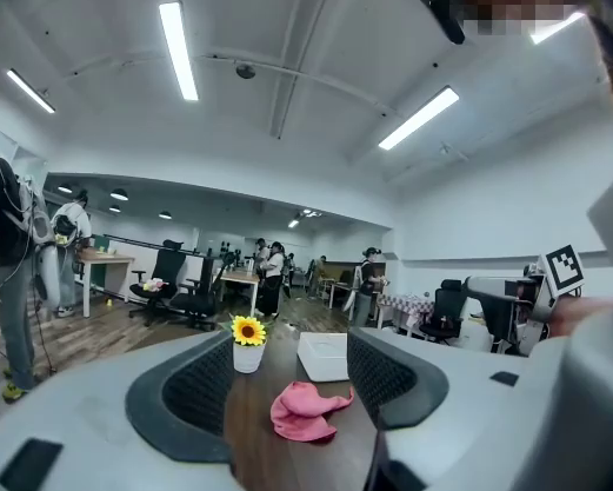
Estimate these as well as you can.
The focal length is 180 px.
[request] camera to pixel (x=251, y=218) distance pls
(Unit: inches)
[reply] Approximately 186.7 inches.
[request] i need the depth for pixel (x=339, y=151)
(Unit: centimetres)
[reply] Depth: 331.9 centimetres.
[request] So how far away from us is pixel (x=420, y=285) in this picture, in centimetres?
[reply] Close to 292.0 centimetres.
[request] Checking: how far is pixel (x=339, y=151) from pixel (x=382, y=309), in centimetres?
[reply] I'd say 315.6 centimetres.
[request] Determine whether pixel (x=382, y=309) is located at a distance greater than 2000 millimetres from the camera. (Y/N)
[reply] Y
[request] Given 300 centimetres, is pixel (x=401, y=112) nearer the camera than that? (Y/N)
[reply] Y
